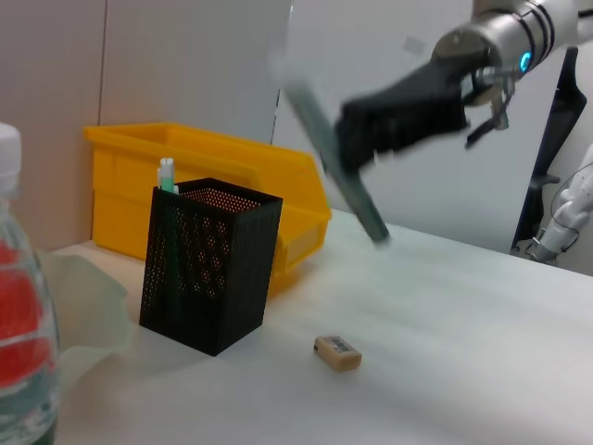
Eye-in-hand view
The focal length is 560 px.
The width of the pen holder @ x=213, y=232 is 9.6 centimetres.
